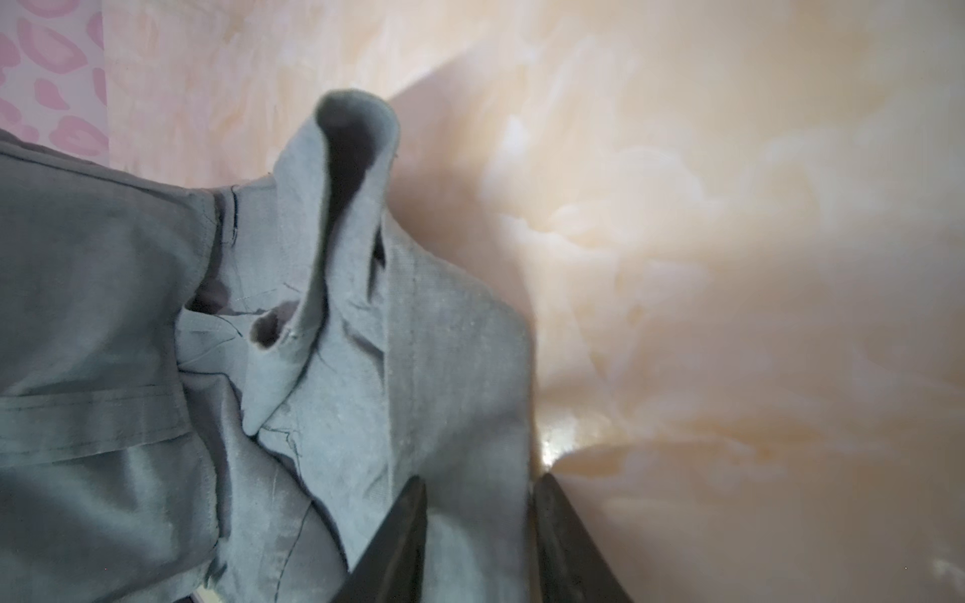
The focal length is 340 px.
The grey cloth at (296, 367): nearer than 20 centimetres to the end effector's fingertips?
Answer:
Yep.
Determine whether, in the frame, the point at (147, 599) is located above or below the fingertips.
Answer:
Below.
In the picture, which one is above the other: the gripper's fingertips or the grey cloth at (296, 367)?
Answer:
The grey cloth at (296, 367).
